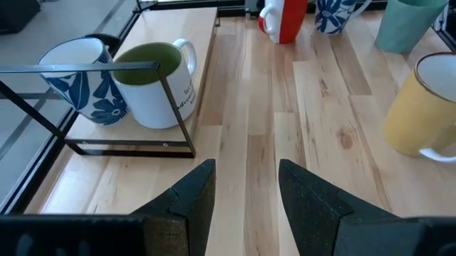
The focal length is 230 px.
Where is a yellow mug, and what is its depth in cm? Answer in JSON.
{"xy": [420, 124], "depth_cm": 28.3}
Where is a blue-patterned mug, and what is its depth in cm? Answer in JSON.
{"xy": [87, 89], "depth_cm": 28.6}
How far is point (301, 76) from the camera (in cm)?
45.5
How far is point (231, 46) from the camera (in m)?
0.541
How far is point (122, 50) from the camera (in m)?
0.490
